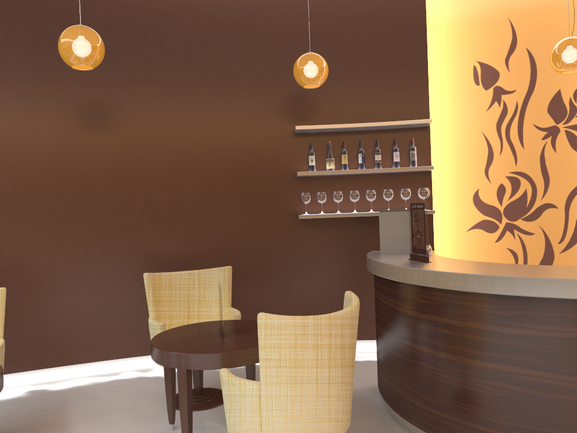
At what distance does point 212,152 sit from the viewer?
5147 millimetres

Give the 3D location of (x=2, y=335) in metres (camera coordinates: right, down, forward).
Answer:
(-1.97, 0.82, 3.55)

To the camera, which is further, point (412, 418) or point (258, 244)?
point (258, 244)

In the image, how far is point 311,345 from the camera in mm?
2389

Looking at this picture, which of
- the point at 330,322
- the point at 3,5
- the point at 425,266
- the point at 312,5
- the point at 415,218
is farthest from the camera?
the point at 312,5

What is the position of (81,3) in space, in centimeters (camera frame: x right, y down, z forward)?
(-194, -200, 481)

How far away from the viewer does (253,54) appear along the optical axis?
5195mm

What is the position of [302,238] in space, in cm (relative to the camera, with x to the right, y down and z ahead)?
(14, 23, 526)

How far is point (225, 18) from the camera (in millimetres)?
5154

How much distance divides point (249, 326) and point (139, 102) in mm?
2614

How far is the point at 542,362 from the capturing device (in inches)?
103

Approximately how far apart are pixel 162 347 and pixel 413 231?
181cm

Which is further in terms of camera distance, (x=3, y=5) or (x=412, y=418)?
(x=3, y=5)

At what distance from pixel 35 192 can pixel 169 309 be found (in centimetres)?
170

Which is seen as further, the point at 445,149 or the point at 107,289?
the point at 445,149

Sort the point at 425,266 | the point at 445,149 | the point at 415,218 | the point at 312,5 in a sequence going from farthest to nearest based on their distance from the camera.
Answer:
1. the point at 445,149
2. the point at 312,5
3. the point at 415,218
4. the point at 425,266

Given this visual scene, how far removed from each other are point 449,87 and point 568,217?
6.19ft

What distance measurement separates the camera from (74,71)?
4796 millimetres

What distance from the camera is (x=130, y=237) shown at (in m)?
4.97

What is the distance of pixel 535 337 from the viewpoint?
263cm

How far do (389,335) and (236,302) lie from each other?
6.88 ft

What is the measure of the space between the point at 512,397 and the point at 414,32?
369 centimetres

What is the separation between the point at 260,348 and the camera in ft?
7.80
